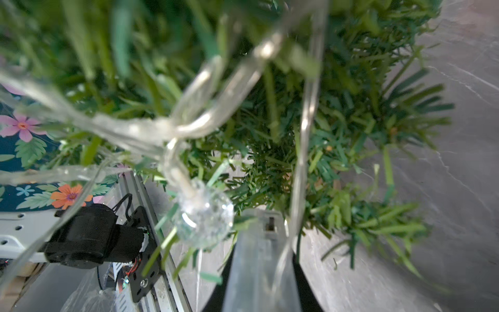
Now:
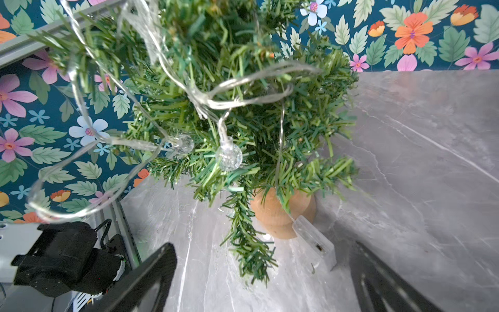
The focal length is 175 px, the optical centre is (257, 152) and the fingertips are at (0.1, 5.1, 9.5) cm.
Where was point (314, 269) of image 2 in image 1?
[336, 265]
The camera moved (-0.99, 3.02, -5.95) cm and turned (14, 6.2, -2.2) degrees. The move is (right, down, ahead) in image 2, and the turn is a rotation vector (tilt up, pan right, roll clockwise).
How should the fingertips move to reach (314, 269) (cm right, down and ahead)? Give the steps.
Same point in image 1: (336, 265)
Lens distortion: small
Corrected for the turn = (336, 265) rotated by (-14, -6.2, 2.2) degrees = (323, 334)
Parallax in y = 334 − 269 = 65 px
Pixels from centre = 334 − 152 = 182 px
Depth = (focal length × move down − pixels from centre × move ahead) ÷ parallax = (175 × 3.02 − 182 × (-5.95)) ÷ 65 = (528.5 − (-1082.9)) ÷ 65 = 1611.4 ÷ 65 = 24.8 cm
Right of the camera ≈ 8.0 cm
Down from the camera ≈ 15.5 cm
From the fingertips = (right, down, depth) − fingertips = (8.0, 15.5, 24.8) − (0.1, 5.1, 9.5) = (7.9, 10.4, 15.3) cm
If I closed now, would that point be between the fingertips? no
